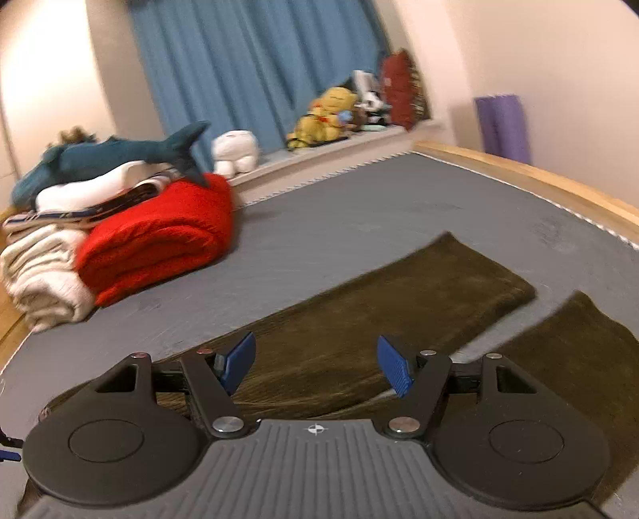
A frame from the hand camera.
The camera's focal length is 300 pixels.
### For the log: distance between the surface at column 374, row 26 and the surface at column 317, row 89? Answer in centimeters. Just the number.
58.1

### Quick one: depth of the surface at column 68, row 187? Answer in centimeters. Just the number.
75.9

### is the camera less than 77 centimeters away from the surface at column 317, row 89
No

